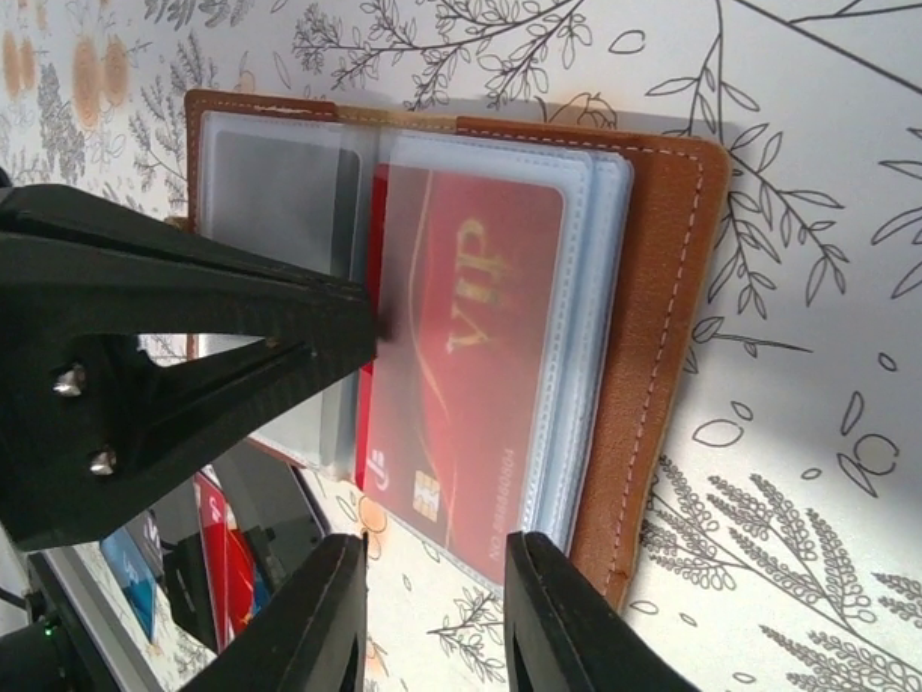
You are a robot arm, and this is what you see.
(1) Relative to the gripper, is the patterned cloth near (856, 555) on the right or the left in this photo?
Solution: right
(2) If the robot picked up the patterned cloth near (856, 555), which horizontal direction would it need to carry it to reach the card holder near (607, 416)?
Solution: left
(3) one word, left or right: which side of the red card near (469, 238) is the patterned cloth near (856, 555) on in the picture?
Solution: right
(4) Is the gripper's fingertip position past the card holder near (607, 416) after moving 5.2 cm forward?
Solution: yes
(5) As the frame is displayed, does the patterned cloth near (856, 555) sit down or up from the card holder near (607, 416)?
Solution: down
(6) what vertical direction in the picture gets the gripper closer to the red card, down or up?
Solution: up
